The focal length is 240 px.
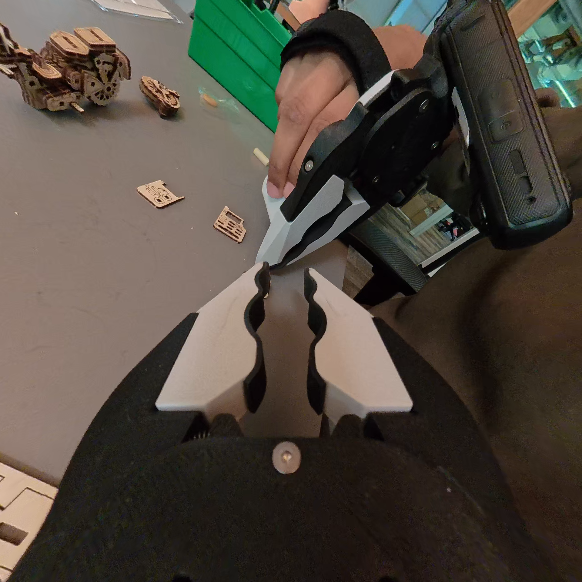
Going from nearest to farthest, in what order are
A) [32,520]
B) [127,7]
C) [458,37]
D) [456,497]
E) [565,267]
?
[456,497] → [32,520] → [458,37] → [565,267] → [127,7]

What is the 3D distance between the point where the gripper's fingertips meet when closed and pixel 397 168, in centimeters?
9.5

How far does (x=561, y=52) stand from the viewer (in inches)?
140.01

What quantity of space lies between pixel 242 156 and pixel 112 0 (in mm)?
281

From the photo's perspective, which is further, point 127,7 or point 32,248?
point 127,7

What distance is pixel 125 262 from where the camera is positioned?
157mm

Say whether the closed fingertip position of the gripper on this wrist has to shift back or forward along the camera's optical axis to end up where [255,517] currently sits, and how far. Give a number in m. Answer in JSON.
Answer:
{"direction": "back", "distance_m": 0.110}

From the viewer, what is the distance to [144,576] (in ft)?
0.12

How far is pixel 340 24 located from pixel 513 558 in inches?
8.27

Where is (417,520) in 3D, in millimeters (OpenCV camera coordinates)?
(22, 40, 42)

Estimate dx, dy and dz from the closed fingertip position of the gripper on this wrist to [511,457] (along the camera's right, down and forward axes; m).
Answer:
(0.142, 0.122, 0.004)

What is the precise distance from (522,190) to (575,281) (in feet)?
0.51

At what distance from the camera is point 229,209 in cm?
25.0

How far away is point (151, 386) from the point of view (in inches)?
2.69

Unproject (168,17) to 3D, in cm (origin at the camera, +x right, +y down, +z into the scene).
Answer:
(-21.3, -47.4, 42.4)

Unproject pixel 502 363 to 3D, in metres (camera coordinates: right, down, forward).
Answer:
(0.165, 0.056, 0.191)

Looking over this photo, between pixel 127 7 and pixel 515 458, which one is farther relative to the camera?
pixel 127 7

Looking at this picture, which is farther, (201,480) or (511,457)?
(511,457)

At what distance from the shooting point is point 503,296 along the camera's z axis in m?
0.22

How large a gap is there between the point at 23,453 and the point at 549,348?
300 millimetres

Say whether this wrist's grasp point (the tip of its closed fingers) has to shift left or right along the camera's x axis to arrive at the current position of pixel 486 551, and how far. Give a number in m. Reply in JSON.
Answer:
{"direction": "right", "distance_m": 0.031}

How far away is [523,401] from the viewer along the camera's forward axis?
168 millimetres

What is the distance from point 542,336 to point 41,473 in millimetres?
298

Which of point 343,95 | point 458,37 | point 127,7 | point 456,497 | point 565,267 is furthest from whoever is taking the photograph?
point 127,7

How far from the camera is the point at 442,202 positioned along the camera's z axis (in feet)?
12.99

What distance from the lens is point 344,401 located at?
6.7 centimetres

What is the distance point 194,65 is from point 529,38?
6.14 metres
